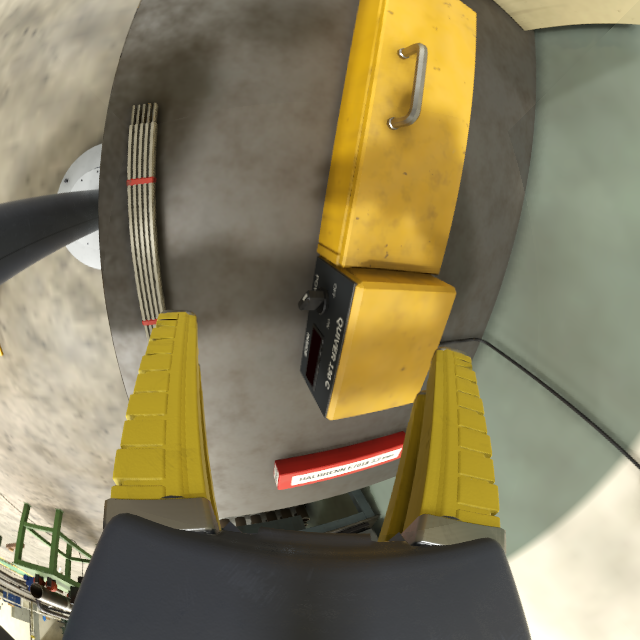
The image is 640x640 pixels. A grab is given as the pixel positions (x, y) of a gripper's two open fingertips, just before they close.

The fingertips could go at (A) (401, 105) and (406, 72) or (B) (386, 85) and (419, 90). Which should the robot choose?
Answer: B

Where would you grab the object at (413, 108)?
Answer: [[378, 101], [419, 121]]

